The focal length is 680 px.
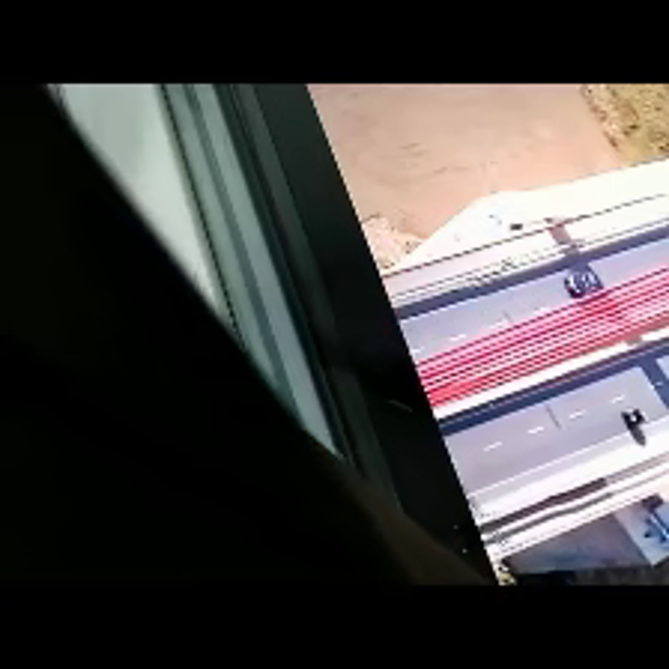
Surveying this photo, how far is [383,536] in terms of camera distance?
0.115 m

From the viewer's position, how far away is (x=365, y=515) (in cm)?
12.2
